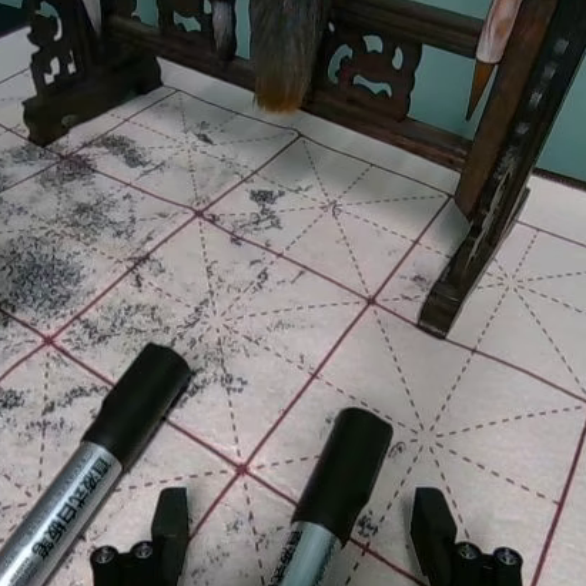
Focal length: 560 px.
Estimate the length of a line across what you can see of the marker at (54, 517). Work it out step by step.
Physical size ≈ 1.6 cm
Edge pixels: (36, 505), (78, 535)
Size in the image = √((78 - 36)² + (535 - 505)²) = 52 px
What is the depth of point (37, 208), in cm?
29.5
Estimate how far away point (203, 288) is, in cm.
26.2
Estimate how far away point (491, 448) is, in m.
0.213
